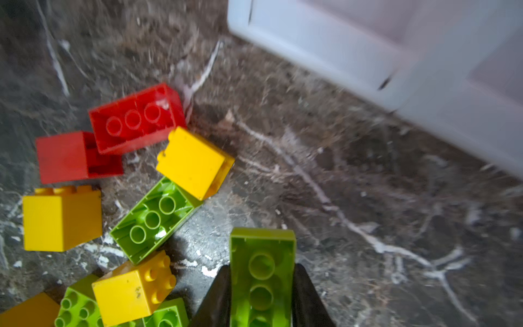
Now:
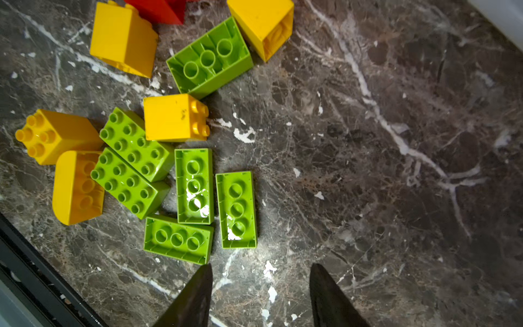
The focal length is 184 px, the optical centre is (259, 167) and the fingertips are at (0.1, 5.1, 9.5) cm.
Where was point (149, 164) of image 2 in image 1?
out of view
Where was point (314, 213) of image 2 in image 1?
out of view
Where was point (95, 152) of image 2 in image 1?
out of view
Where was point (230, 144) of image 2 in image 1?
[200, 283]
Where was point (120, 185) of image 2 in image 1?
out of view
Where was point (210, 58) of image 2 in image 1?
[155, 218]
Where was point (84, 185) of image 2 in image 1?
out of view
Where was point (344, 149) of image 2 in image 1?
[319, 261]
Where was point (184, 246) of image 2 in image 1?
out of view
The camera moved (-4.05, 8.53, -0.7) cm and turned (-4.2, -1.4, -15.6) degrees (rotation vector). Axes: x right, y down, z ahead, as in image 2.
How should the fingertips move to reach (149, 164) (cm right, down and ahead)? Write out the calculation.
Same point in image 1: out of view, so can't triangulate
Depth by eye ≈ 16.2 cm
Right of the camera = (x - centre x) × depth / focal length = (149 - 259) × 16.2 / 184 = -9.7 cm
Down from the camera = (y - centre y) × depth / focal length = (164 - 167) × 16.2 / 184 = -0.3 cm
From the fingertips = (right, down, depth) - fingertips = (-9.7, -0.3, 16.2) - (0.1, 5.1, 9.5) = (-9.8, -5.4, 6.7) cm
If I closed now, would that point be between the fingertips? no
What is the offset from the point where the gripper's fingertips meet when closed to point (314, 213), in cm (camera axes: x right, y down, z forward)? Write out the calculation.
Same point in image 1: out of view, so can't triangulate
Depth by eye ≈ 16.6 cm
Right of the camera ≈ 5.0 cm
Down from the camera ≈ 3.9 cm
From the fingertips = (right, down, depth) - fingertips = (5.0, 3.9, 16.6) - (0.1, 5.1, 9.5) = (4.9, -1.2, 7.1) cm
If I closed now, would that point be between the fingertips? no
